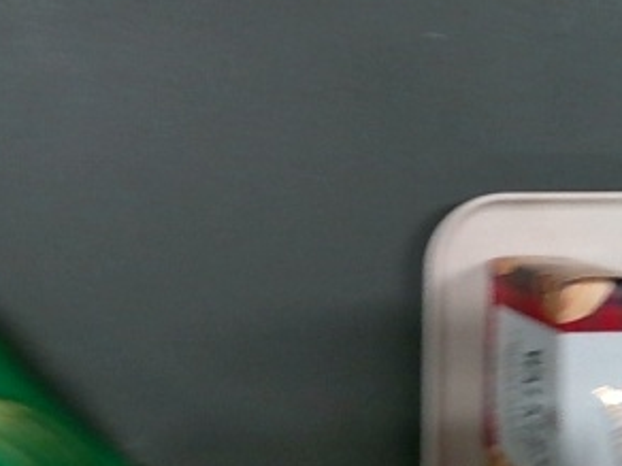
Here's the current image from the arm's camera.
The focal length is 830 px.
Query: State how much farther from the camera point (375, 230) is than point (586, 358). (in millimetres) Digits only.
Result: 81
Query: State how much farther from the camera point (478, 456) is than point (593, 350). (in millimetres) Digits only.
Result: 93
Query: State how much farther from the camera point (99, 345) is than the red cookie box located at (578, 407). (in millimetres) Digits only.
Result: 69
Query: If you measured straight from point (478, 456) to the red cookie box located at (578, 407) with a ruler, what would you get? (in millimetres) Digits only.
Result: 101
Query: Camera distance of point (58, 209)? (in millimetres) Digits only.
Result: 366
